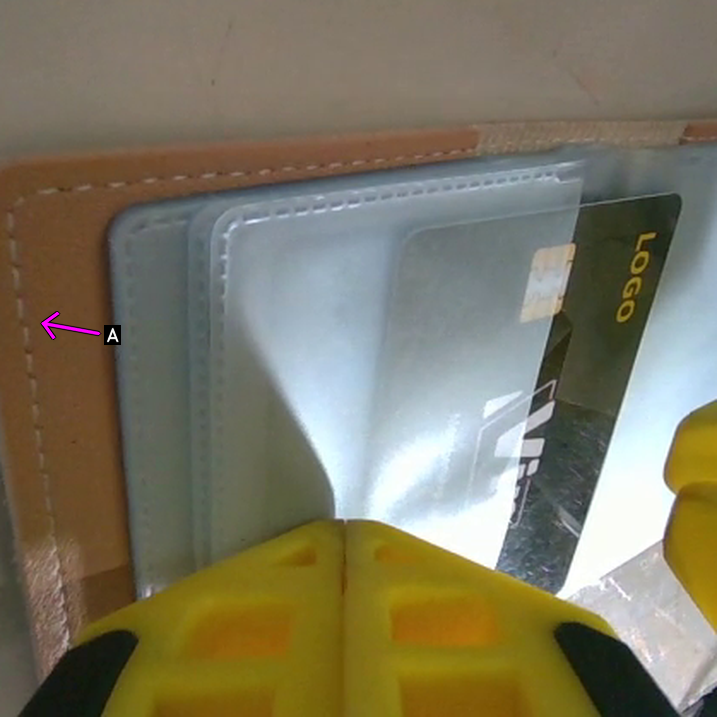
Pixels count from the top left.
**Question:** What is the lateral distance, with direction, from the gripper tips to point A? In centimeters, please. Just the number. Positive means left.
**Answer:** +2.9

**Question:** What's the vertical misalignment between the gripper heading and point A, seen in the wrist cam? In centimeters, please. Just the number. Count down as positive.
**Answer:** -4.3

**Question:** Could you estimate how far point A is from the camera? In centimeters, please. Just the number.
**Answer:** 6.3

